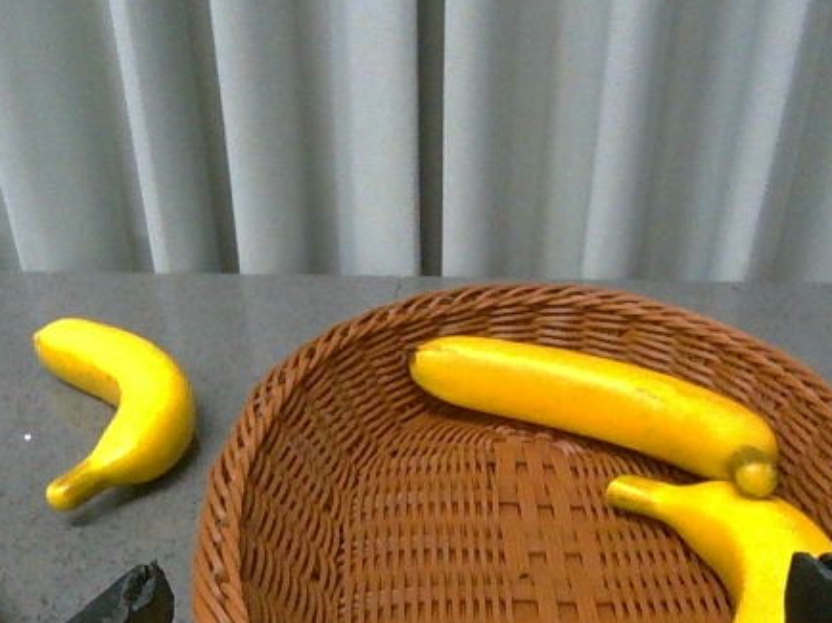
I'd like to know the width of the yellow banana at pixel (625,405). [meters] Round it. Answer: 0.04 m
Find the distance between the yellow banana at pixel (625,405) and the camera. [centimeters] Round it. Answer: 35 cm
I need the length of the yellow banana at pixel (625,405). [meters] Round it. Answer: 0.17 m
